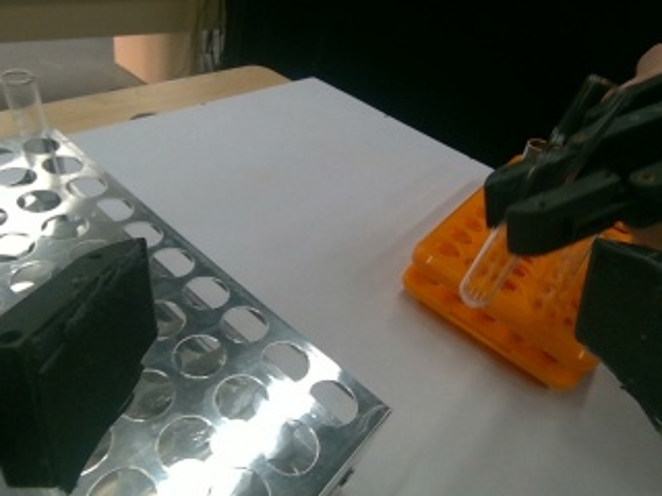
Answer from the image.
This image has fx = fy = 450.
Operator: Need depth of point column 437, row 172 from the camera. Answer in a sentence.
Robot: The camera sees point column 437, row 172 at a depth of 19.4 in.
Operator: How far off is point column 154, row 385 from whoever took this picture? Answer in a sentence.
Robot: The distance between the lens and point column 154, row 385 is 6.0 in.
Operator: How far back from the lens is point column 402, row 36? Answer in a sentence.
Robot: The depth at point column 402, row 36 is 45.8 in.
Operator: Tell me which of point column 656, row 346 and point column 387, row 77 is more distant from the lens. Answer in a sentence.
Robot: Of point column 656, row 346 and point column 387, row 77, the one with the larger depth is point column 387, row 77.
Operator: whats closer to the camera point column 238, row 466 or point column 505, row 203
Answer in a sentence.
Robot: Of point column 238, row 466 and point column 505, row 203, the camera is closer to point column 238, row 466.
Operator: How far is point column 437, row 172 away from point column 402, row 36? Answer in a sentence.
Robot: In the real scene, point column 437, row 172 and point column 402, row 36 are separated by 32.3 in, point to point.
